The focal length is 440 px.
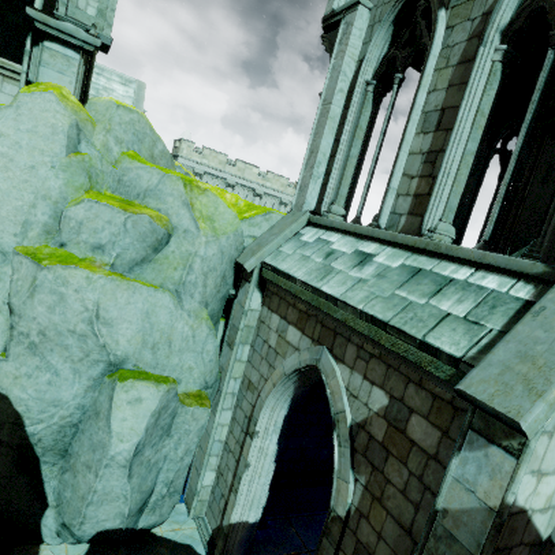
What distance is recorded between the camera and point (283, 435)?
28.4 ft

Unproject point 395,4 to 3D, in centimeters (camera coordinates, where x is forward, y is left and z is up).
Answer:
(846, -226, 500)

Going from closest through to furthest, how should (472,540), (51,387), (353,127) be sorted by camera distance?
(472,540)
(51,387)
(353,127)

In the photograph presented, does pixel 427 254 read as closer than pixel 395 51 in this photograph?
Yes

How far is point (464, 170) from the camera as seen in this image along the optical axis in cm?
622

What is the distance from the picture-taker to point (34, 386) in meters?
8.06

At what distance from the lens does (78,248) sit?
27.8 ft

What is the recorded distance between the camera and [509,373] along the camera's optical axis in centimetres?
358

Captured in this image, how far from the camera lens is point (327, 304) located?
272 inches

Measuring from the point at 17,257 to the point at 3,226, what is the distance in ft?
2.86

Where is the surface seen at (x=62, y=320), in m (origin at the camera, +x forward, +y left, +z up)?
(7.80, 3.51, -0.77)

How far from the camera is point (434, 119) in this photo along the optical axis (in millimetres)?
6955

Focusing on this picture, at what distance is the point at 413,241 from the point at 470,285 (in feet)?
4.83

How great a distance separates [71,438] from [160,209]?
4.57 m

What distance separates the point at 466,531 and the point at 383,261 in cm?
399

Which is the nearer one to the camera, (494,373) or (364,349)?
(494,373)

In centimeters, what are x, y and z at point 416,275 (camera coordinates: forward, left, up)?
(595, -196, 2)

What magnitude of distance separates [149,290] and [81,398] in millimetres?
2234

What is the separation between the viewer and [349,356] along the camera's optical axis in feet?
21.1

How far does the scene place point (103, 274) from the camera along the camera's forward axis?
7829 mm

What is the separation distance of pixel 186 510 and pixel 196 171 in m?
39.4

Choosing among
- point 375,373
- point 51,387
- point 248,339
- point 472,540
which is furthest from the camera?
point 248,339
